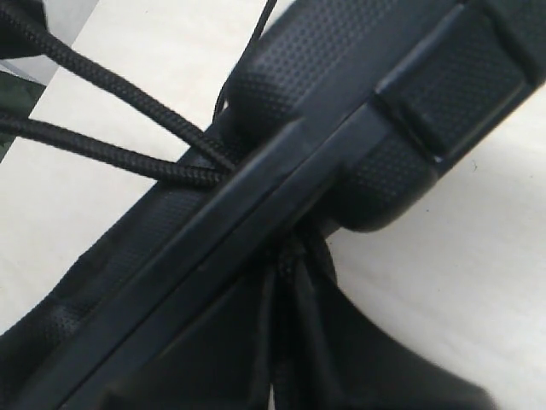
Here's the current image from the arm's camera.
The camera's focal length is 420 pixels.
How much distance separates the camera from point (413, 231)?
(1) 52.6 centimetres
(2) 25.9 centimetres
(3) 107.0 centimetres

(2) 25.9 centimetres

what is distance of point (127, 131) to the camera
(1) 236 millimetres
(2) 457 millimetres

(2) 457 millimetres

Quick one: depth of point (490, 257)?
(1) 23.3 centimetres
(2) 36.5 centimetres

(1) 23.3 centimetres

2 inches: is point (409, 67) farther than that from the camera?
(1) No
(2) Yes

(2) Yes

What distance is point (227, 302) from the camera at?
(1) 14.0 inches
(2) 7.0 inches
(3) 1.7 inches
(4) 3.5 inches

(4) 3.5 inches

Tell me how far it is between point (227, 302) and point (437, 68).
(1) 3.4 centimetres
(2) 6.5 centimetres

(2) 6.5 centimetres

